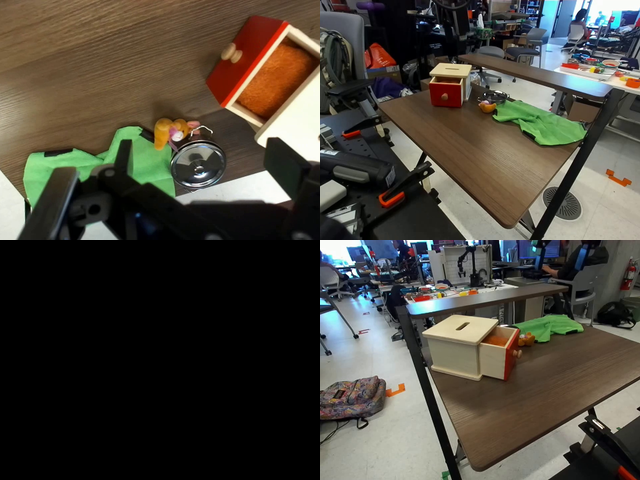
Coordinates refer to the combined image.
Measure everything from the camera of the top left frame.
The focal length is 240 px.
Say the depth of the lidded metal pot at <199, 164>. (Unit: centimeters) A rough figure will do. Roughly 41 cm from the viewpoint.
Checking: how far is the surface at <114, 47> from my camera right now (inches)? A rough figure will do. Its depth is about 14 in.
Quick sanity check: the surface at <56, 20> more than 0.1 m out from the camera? Yes
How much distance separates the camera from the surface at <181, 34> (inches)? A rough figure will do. Roughly 14 in.
